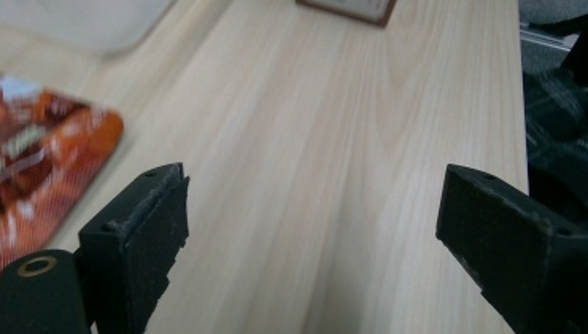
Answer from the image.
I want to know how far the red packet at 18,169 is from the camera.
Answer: 13.9 cm
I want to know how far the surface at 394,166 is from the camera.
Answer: 16.6 cm
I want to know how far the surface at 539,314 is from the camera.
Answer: 6.8 cm
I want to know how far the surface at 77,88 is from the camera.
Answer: 17.0 cm
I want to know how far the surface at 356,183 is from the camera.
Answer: 15.9 cm
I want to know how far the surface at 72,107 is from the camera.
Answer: 15.8 cm
